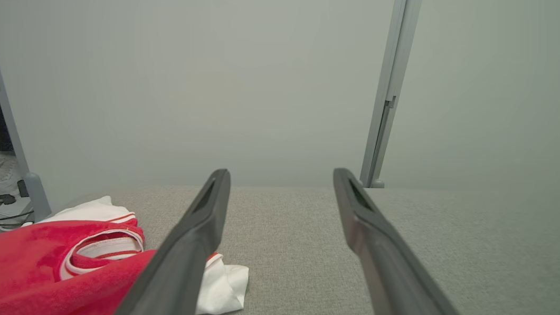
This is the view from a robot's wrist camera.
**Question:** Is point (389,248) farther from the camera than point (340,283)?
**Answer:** No.

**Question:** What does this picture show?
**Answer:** It shows a robot gripper's two fingers above a grey surface, with red and white fabric at the left and pale panels behind.

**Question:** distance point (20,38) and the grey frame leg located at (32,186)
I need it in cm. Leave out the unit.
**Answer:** 40.0

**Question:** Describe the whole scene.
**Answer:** Two dark gripper fingers reach in from the bottom of the view over a speckled grey surface. A crumpled red and white piece of fabric lies at the lower left. Behind the surface are plain pale panels with a grey metal post between them.

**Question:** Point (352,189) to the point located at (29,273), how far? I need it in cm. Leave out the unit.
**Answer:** 25.3

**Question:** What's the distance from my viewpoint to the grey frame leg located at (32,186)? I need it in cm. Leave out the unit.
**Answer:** 72.2

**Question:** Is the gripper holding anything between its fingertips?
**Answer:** No, there is nothing between the fingertips.

